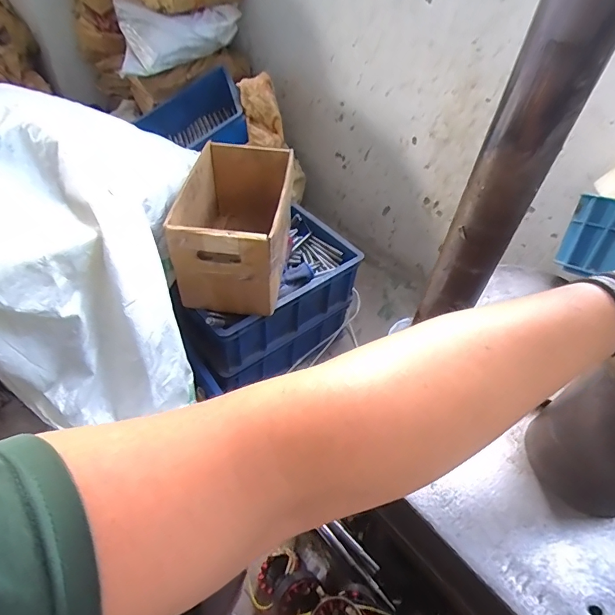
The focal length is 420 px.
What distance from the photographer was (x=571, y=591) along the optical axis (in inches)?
16.62

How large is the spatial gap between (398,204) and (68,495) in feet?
4.024

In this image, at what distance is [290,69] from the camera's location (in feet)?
4.569

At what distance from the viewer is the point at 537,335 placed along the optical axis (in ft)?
0.823

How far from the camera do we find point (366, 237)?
1.425 metres

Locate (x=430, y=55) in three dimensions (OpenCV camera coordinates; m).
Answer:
(0.292, -0.596, 0.987)

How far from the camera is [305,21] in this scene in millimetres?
1222

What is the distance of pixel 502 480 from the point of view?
0.495 m

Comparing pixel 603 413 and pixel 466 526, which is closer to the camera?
pixel 603 413

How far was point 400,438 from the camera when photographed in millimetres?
207

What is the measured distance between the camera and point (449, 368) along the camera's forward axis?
0.227 m

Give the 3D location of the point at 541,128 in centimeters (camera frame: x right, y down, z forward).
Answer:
(19.5, -14.9, 34.6)

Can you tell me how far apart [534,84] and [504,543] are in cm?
44.6

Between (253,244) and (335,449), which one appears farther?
(253,244)

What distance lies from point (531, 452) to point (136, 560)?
488 millimetres

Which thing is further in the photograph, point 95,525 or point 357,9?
point 357,9

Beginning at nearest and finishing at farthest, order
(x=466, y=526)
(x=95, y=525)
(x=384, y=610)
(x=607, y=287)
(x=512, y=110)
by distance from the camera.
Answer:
(x=95, y=525), (x=607, y=287), (x=512, y=110), (x=466, y=526), (x=384, y=610)

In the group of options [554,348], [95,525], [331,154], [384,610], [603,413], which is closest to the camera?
[95,525]

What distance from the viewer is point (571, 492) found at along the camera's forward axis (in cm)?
45.1

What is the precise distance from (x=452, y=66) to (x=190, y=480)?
1067 millimetres

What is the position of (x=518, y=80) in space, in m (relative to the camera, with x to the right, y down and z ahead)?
(0.174, -0.187, 0.343)

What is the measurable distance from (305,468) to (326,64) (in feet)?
4.201

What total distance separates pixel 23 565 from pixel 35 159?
68.9cm
